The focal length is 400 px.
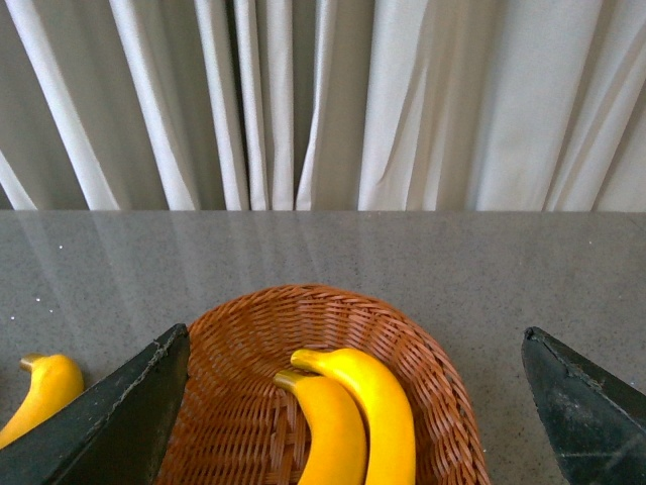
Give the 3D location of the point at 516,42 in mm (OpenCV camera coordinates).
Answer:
(238, -252, 492)

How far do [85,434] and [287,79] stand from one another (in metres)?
0.53

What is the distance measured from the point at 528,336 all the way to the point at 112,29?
63.3 cm

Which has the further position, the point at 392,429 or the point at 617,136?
the point at 617,136

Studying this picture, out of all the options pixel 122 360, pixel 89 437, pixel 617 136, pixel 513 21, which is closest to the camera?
pixel 89 437

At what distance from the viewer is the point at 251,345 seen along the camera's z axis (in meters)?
0.37

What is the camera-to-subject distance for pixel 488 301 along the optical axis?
1.508 feet

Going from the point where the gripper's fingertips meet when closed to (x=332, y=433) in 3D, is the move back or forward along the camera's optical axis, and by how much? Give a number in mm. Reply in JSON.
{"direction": "forward", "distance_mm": 171}

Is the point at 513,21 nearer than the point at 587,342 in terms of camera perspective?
No

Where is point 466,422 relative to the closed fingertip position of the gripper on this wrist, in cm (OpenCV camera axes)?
(8.6, 9.2, 16.1)

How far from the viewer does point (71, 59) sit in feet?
1.77

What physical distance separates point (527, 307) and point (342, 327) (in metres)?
0.23

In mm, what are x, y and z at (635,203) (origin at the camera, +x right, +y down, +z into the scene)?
(481, -67, 613)

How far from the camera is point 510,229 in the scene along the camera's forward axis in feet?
1.92

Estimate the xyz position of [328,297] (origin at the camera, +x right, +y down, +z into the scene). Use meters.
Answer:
(0.005, 0.046, 0.369)

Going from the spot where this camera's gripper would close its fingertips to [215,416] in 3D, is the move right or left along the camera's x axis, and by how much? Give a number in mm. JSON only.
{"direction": "left", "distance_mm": 96}

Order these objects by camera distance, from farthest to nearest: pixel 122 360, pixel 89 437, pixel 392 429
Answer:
pixel 122 360
pixel 392 429
pixel 89 437

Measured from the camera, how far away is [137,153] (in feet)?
2.10

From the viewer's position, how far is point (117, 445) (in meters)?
0.07

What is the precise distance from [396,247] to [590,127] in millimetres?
304

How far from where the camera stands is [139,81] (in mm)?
540

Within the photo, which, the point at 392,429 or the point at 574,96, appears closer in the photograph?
the point at 392,429

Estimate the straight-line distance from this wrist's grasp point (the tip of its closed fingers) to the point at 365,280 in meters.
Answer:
0.40

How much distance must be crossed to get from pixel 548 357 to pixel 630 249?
0.58 m

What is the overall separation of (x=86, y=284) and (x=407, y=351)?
40.2 centimetres

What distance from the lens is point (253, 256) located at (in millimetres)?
543

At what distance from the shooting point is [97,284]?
1.629 feet
